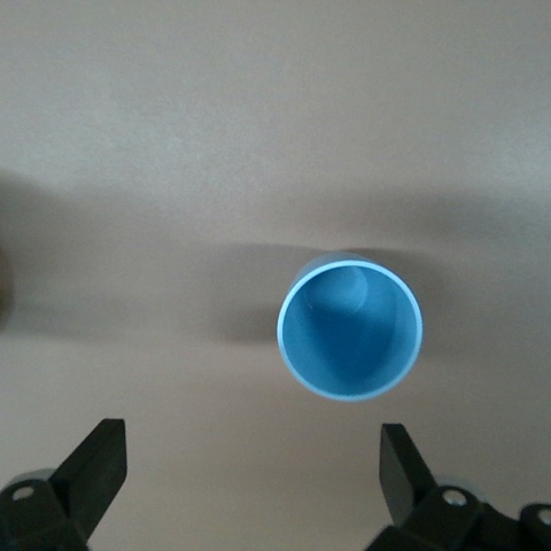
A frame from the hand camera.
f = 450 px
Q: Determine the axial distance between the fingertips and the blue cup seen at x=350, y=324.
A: ~17.5 cm
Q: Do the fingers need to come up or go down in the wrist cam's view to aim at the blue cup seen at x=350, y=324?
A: up
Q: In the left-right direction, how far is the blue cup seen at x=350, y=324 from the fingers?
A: 6.2 cm to the right
